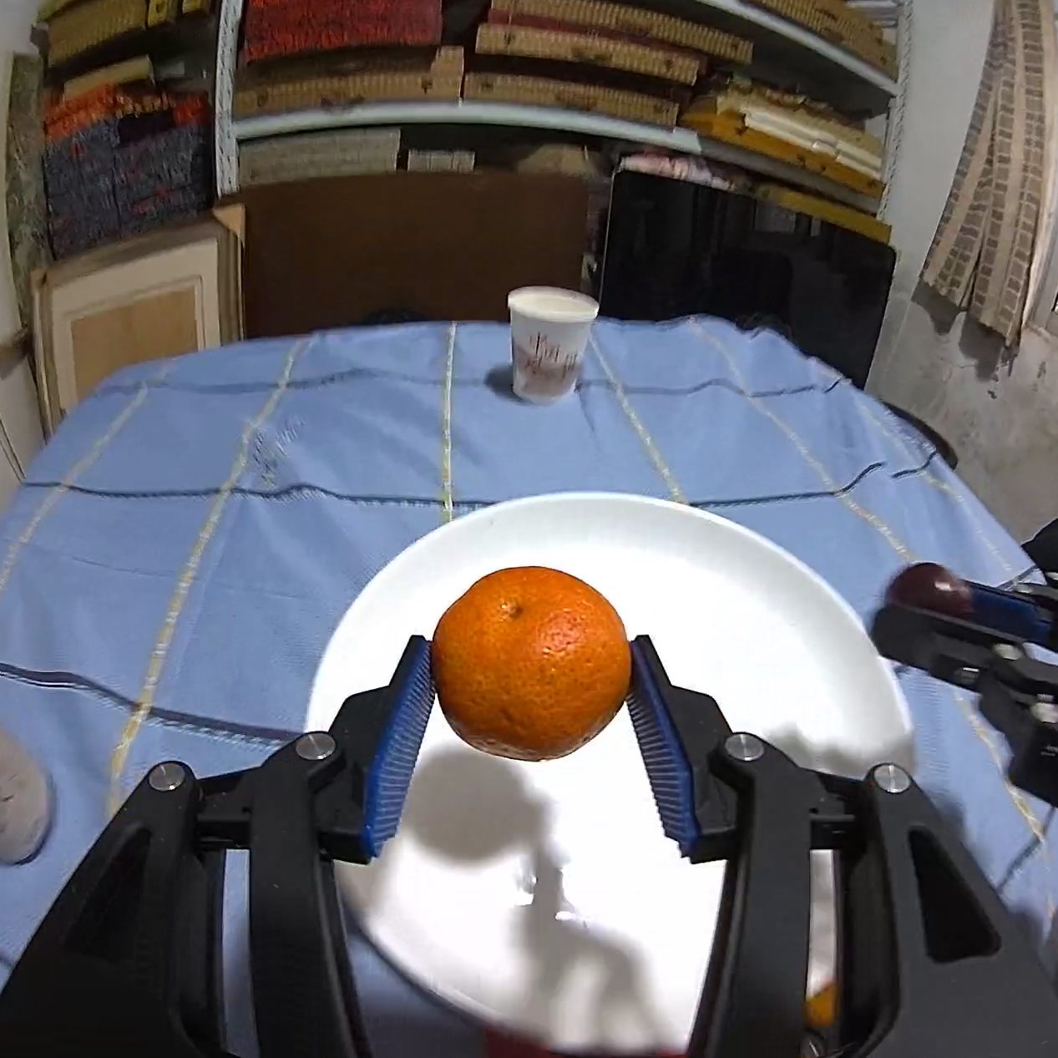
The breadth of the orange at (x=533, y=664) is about 1.8 in.
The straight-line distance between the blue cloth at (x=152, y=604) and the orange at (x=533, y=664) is 9.6 in.
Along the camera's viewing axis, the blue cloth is 8.9 in out.
